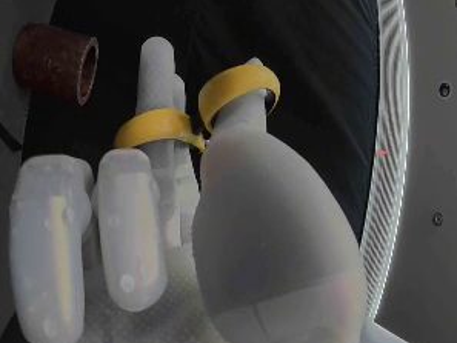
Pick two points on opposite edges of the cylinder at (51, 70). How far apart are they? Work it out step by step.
True size ~ 7.7 cm
Endpoints: (45, 95), (62, 30)
Size in the image = sqrt((62 - 45)**2 + (95 - 30)**2) = 67 px
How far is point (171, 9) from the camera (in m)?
0.637
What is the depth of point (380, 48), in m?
1.193
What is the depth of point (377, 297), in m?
0.988
